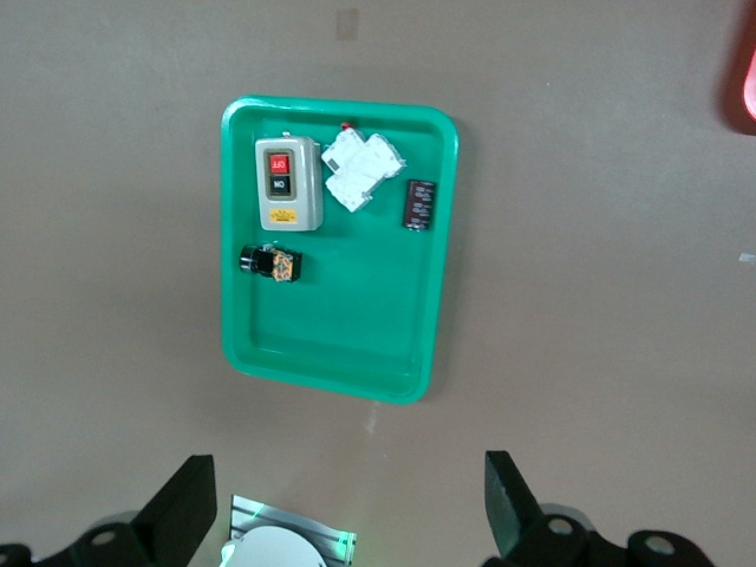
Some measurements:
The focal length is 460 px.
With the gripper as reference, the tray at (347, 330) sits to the left.
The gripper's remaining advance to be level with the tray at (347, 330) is 15.6 inches.
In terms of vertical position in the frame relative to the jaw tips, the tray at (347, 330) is further up.
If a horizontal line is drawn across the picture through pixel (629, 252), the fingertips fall below it.
